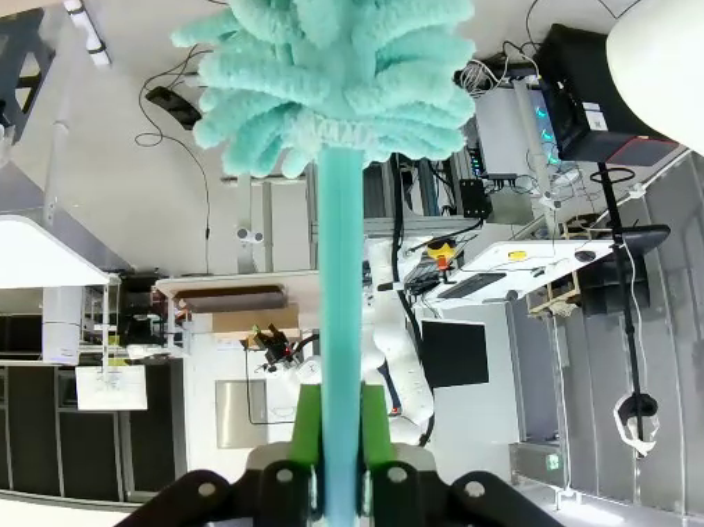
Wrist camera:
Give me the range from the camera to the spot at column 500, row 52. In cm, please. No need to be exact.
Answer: ~189 centimetres
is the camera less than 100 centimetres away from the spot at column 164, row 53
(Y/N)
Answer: N
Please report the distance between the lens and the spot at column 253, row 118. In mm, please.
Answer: ~108 millimetres
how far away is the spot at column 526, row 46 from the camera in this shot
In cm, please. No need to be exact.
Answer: ~183 centimetres
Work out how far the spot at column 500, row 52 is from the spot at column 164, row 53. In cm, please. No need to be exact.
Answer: ~135 centimetres
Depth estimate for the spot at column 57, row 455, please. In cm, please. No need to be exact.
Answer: ~586 centimetres
